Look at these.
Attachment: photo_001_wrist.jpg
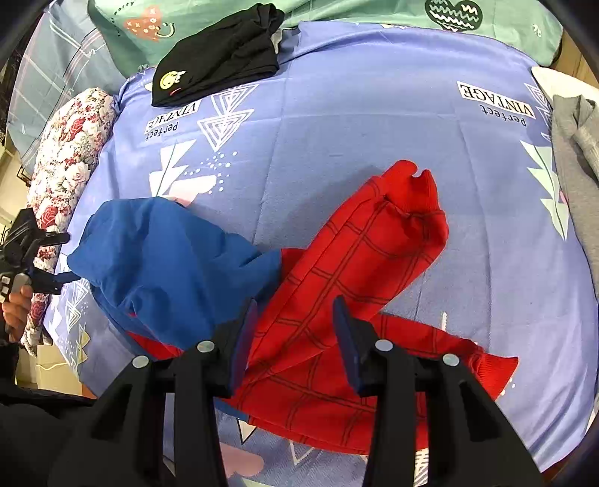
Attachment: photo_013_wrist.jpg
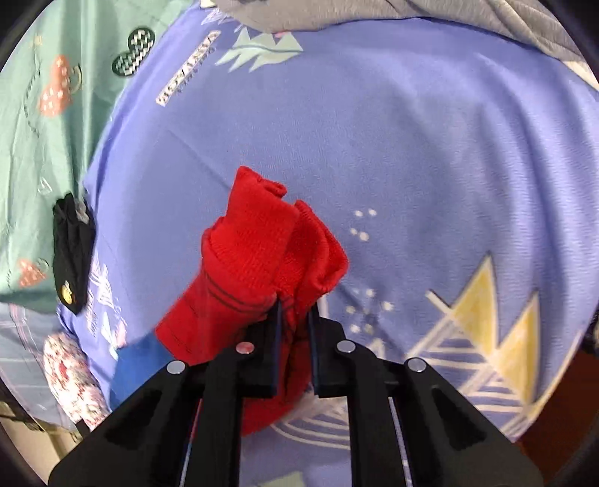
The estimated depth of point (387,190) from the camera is 123mm.
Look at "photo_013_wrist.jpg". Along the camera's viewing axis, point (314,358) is 78mm out.
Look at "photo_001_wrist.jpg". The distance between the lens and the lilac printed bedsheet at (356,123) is 241mm.
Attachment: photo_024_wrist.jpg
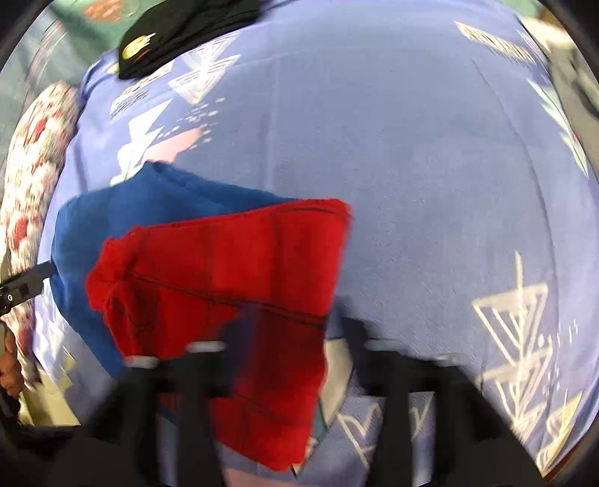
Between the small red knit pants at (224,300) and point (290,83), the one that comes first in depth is the small red knit pants at (224,300).
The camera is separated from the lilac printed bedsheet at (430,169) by 133mm.
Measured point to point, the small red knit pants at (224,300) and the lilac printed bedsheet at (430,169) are 154mm apart.
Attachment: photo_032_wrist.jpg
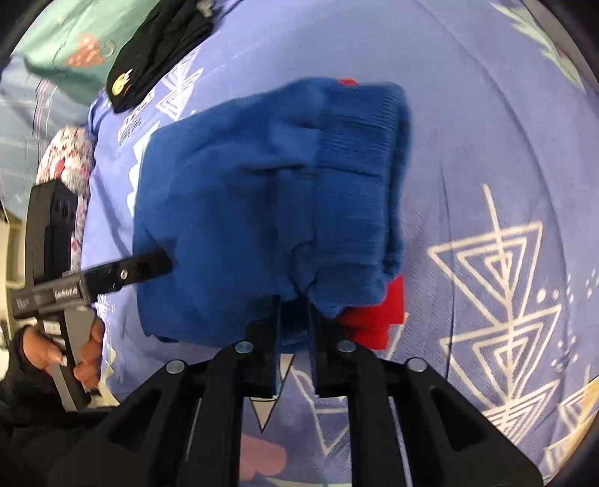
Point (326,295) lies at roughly 92mm from the camera.
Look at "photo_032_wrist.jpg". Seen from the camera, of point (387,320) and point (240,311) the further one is point (240,311).
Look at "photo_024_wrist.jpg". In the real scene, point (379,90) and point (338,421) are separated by 247mm, point to point.
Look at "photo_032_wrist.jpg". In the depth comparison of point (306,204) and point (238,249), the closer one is point (306,204).
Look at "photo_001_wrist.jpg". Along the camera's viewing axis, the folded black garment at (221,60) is 280mm out.
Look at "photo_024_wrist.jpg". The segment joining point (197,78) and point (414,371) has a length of 352mm.
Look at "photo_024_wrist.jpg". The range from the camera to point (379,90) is 159mm.
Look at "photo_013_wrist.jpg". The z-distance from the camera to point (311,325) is 95mm.
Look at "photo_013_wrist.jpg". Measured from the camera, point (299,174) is 154mm away.
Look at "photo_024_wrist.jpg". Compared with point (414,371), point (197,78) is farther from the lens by 161mm.
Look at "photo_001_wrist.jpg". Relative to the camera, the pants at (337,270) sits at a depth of 180mm.
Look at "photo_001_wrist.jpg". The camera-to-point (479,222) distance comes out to 167mm.
